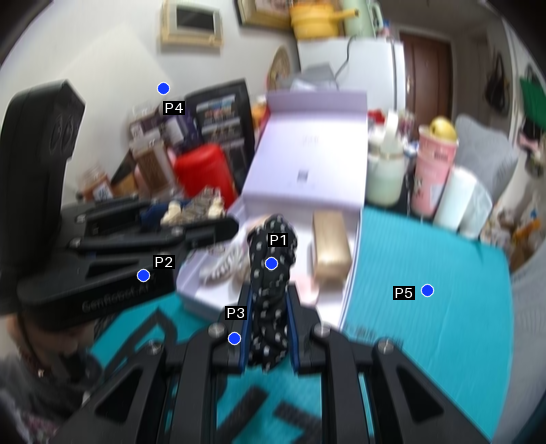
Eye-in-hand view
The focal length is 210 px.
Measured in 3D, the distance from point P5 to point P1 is 27 cm.
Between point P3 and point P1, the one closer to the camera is point P3.
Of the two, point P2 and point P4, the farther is point P4.
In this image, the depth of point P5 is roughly 24 cm.
